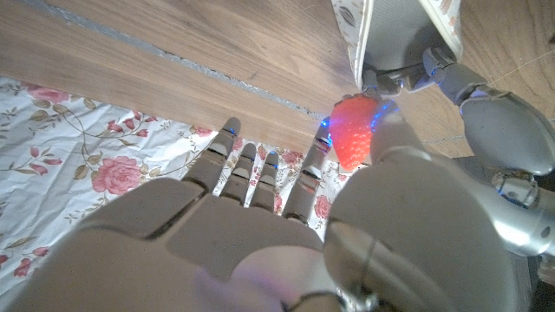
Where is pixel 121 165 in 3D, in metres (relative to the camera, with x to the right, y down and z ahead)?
(-0.352, 0.004, 0.430)

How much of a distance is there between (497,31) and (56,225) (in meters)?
0.701

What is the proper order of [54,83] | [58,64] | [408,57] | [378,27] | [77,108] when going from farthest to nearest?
[77,108] → [54,83] → [58,64] → [408,57] → [378,27]

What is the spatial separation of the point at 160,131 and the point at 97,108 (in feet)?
0.400

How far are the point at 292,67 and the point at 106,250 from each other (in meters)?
0.264

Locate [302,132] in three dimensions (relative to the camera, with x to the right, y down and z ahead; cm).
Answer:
(5.5, -7.3, 50.0)

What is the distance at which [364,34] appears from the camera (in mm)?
152

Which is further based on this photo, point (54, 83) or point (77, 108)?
point (77, 108)

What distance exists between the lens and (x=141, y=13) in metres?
0.201

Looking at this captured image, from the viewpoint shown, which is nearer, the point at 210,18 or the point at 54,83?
the point at 210,18

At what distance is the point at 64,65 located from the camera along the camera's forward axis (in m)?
0.298

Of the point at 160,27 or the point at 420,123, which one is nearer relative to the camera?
the point at 160,27

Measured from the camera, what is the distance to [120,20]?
0.211m

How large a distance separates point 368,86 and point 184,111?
383 mm

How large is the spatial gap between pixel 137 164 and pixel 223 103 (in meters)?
0.252

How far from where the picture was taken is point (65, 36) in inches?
9.46

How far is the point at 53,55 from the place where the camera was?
27.7cm

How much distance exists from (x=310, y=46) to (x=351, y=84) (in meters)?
0.098

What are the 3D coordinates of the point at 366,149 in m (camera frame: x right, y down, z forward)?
(0.057, -0.008, 0.129)

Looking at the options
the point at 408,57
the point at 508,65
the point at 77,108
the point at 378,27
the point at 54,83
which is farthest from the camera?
the point at 77,108

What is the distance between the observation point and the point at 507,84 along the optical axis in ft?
0.871

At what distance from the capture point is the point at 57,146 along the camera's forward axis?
1.251 feet

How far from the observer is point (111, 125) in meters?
0.428
